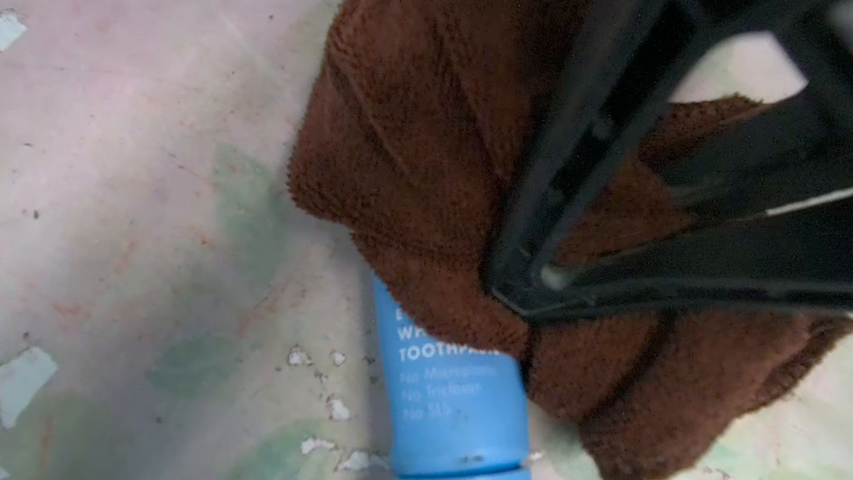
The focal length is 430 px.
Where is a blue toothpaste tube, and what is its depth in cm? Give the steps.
Pixel: (448, 382)
Edge pixels: (392, 451), (528, 440)
Apparent size = √((528 − 392)² + (451 − 440)²) = 136 px
Real size ≈ 2.7 cm
Depth = focal length × real size ÷ apparent size = 430 × 2.7 ÷ 136 = 8.5 cm
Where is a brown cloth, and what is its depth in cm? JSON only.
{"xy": [430, 115], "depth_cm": 7.9}
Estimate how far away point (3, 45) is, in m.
0.118
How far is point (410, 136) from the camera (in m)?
0.079
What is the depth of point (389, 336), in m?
0.088
